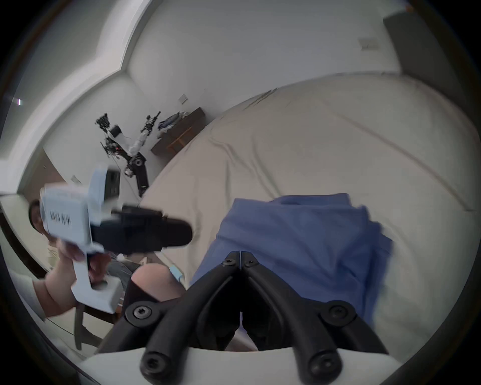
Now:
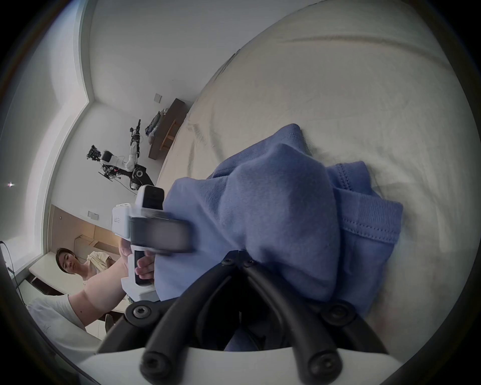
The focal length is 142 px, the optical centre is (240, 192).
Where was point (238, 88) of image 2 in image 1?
[288, 135]
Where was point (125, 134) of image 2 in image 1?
[141, 118]
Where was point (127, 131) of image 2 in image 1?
[144, 117]
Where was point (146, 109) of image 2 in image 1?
[168, 104]
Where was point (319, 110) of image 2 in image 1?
[361, 189]
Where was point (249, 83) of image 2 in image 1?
[300, 136]
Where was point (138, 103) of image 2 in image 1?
[163, 95]
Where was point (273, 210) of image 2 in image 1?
[344, 238]
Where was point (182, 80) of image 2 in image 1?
[213, 93]
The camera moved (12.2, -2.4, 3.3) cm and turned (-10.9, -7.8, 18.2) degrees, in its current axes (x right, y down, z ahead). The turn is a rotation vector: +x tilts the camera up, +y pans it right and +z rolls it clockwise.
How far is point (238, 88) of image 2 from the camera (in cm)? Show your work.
In image 1: (288, 135)
Lens distortion: too large to triangulate
Depth by eye ≈ 29.0 cm
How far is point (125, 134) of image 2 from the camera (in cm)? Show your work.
In image 1: (141, 118)
Lens distortion: too large to triangulate
Depth by eye ≈ 173.9 cm
